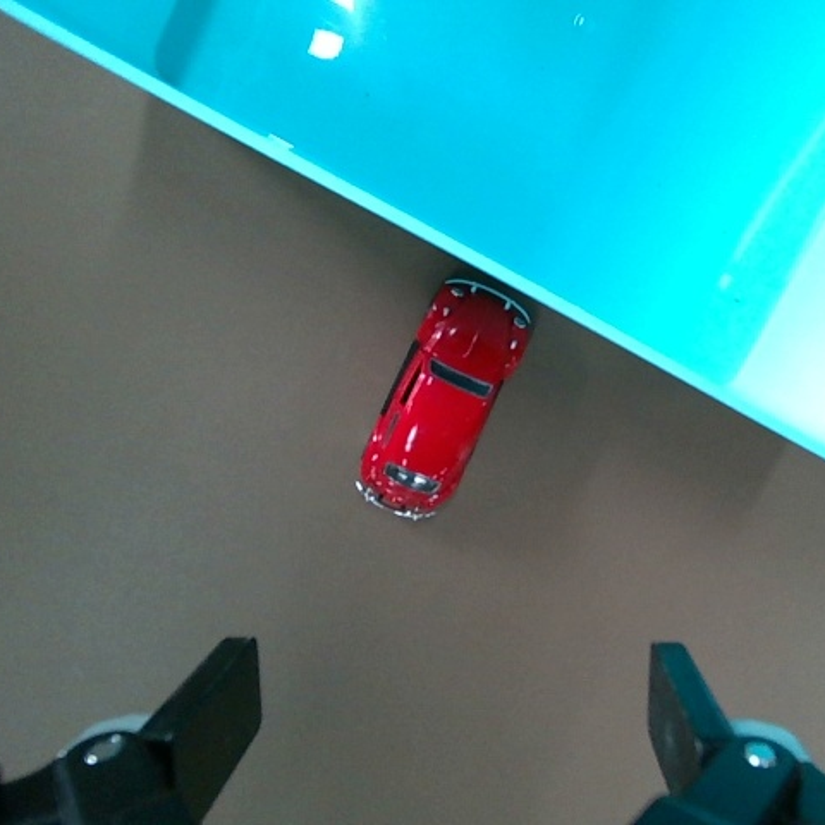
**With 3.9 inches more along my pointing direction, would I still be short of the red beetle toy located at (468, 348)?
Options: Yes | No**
Yes

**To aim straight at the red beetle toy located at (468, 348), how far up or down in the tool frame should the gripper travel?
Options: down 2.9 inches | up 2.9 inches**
up 2.9 inches

